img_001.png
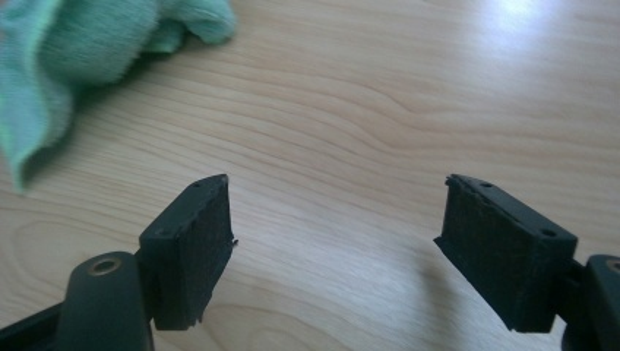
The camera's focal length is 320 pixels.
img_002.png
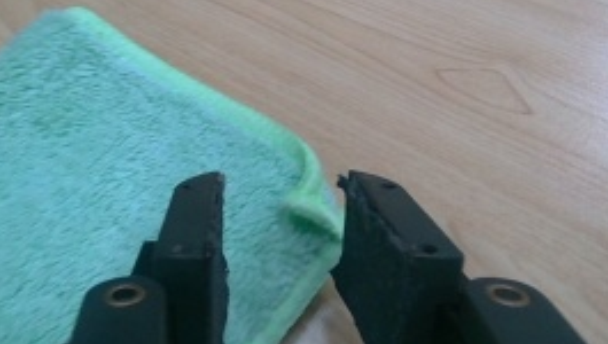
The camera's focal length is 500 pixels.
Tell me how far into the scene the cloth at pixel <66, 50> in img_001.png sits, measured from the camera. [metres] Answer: approx. 0.16 m
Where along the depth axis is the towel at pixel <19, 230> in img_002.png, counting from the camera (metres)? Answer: approx. 0.11 m
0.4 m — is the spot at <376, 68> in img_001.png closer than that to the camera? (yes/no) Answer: yes
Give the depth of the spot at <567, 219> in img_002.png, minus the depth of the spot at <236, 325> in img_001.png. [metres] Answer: 0.03 m
